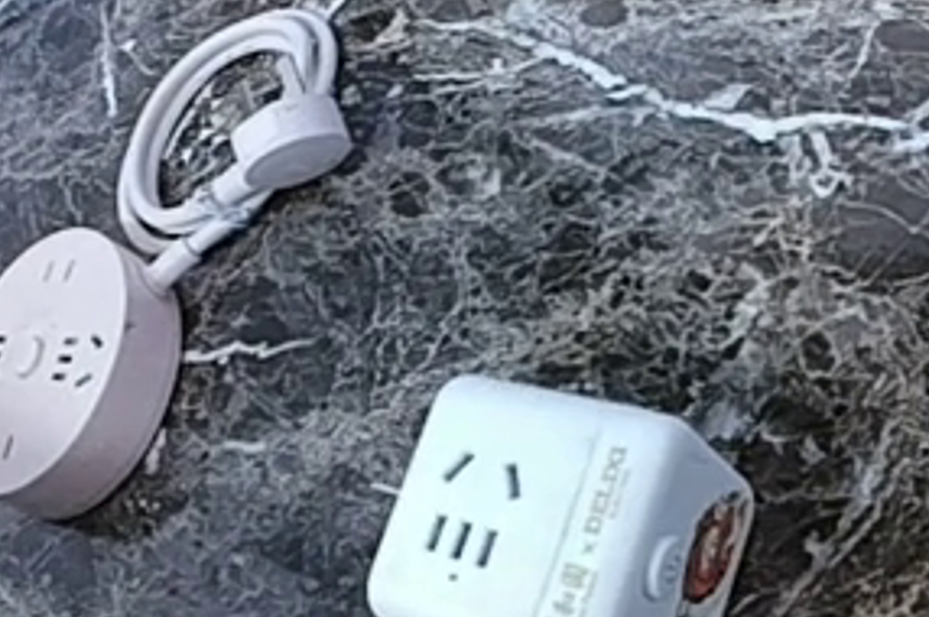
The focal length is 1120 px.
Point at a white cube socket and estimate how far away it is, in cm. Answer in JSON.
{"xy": [566, 530], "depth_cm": 20.7}
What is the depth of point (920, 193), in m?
0.271
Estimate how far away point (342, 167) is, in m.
0.360
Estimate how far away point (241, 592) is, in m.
0.306
